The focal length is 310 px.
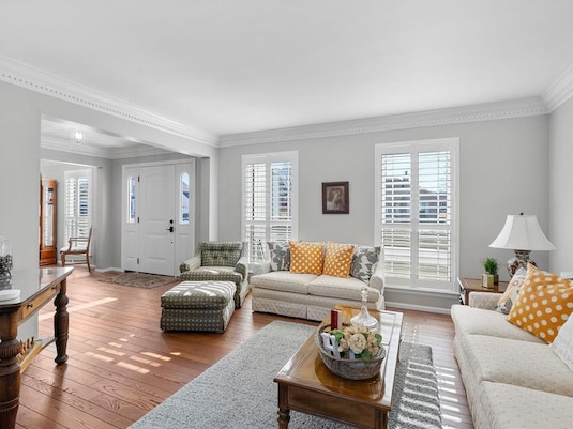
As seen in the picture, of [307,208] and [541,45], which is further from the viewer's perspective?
[307,208]

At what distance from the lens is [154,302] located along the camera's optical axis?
177 inches

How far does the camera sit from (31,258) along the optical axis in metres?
2.88

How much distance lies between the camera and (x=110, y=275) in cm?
624

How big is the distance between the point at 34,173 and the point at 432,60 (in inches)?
150

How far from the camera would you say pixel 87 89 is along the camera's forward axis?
3.24 meters

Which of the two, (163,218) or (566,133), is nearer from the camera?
(566,133)

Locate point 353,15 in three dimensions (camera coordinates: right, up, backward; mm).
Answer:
(447, 1329, -2088)

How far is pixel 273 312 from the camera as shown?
4.03m

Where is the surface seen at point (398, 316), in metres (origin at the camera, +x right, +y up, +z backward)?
(1.00, -0.91, -2.86)

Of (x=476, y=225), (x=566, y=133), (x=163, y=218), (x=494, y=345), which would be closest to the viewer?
(x=494, y=345)

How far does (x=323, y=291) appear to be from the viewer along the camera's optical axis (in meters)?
3.75

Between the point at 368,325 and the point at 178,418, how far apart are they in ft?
4.55

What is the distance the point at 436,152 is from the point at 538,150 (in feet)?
3.52

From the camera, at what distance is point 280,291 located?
13.1 feet

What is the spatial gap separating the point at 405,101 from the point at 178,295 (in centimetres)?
346

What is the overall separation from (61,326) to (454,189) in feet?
15.1

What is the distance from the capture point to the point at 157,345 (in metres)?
3.08

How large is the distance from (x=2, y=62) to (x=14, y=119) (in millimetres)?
472

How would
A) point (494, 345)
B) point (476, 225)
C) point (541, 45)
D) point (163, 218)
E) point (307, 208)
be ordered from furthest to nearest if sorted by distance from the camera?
point (163, 218) → point (307, 208) → point (476, 225) → point (541, 45) → point (494, 345)

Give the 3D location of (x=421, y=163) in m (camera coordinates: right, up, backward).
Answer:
(1.81, 0.69, -4.28)

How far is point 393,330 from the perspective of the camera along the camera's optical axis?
98.7 inches

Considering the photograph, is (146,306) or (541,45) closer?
(541,45)
